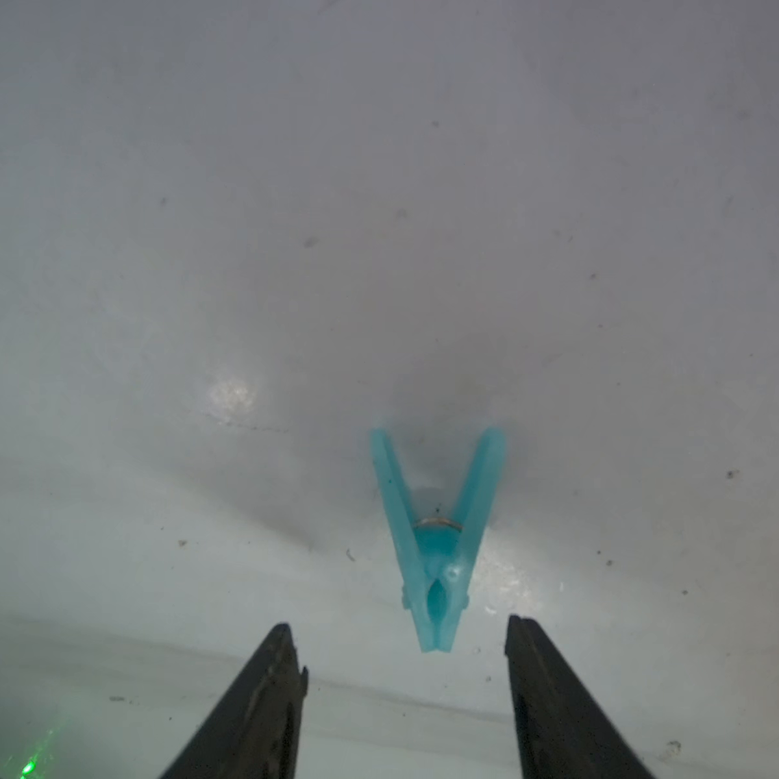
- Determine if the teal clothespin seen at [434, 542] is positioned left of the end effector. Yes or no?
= No
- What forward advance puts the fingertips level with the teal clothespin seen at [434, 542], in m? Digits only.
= 0.020
